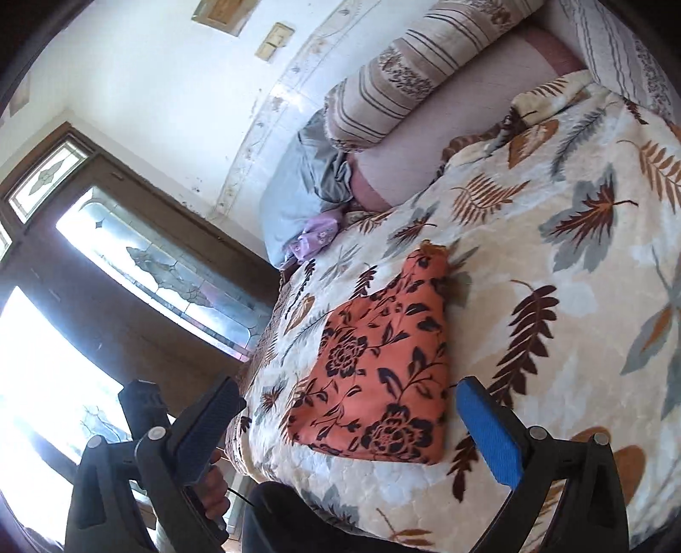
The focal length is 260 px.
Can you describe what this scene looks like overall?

The view is tilted and shows a bed covered in a cream bedspread with a leaf pattern, with a piece of orange floral fabric lying on it. Pillows and other bedding are piled along the far side, near a white wall and brown-framed glass panes that let in bright light. Dark gripper fingers reach in from the bottom of the picture.

Which is farther out, the blanket seen at 553,264 or the spot at pixel 293,339?

spot at pixel 293,339

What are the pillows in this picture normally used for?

Resting your head on

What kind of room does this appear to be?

A bedroom

Please tell me the depth of the cloth seen at 382,374 as seen from the camera. I need it in cm. No need to be exact.

28

